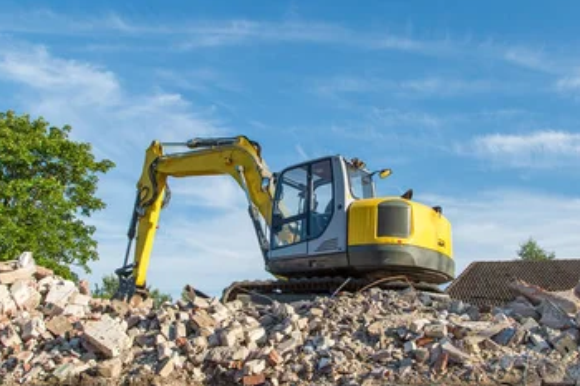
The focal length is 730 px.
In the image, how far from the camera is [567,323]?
8.67 meters

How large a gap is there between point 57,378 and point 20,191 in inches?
594

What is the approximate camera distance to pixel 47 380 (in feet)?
27.3

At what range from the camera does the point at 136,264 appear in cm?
1371

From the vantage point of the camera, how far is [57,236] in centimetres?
2207

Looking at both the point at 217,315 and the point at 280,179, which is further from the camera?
the point at 280,179

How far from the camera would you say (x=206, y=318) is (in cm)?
937

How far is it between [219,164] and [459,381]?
23.1 ft

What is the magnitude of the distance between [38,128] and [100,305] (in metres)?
15.9

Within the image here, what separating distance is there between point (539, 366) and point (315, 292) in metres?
4.83

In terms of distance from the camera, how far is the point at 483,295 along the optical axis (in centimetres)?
2336

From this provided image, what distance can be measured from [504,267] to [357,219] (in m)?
17.2

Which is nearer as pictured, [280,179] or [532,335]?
[532,335]

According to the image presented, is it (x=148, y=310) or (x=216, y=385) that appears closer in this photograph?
(x=216, y=385)

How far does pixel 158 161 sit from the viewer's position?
13.9 meters

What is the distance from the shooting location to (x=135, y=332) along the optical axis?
30.6ft

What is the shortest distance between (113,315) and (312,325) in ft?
9.84

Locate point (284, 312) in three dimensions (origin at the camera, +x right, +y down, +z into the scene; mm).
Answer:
(-76, 1580, 9583)

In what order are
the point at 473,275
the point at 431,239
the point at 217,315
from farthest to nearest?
the point at 473,275 → the point at 431,239 → the point at 217,315

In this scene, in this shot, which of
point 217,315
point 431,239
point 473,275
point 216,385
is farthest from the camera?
point 473,275

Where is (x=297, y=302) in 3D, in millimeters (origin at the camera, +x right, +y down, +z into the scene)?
(113, 1643, 10869)

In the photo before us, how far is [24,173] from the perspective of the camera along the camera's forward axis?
76.9 ft

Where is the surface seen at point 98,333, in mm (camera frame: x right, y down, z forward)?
(-2330, 1717, 8850)
